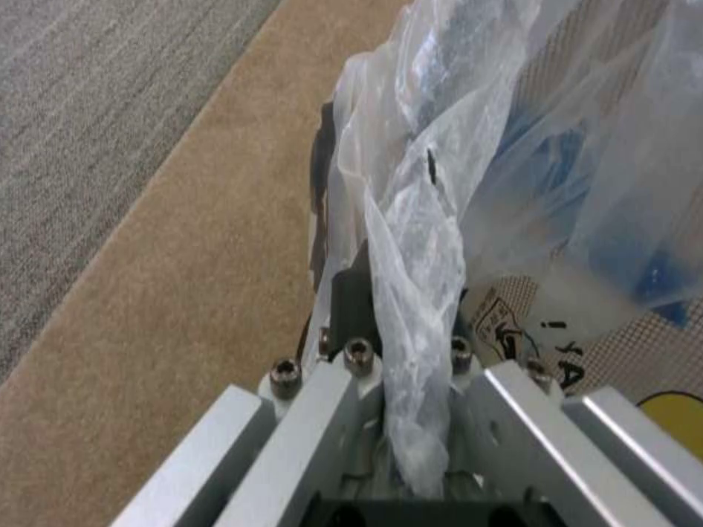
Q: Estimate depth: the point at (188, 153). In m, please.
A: 0.465
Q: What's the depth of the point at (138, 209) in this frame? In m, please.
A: 0.422
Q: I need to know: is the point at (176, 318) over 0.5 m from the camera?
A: No.
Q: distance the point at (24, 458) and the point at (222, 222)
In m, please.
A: 0.240
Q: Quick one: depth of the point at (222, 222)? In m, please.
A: 0.428
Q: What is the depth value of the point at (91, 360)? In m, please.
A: 0.346
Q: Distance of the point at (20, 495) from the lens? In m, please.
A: 0.294
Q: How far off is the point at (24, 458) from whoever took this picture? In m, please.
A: 0.306
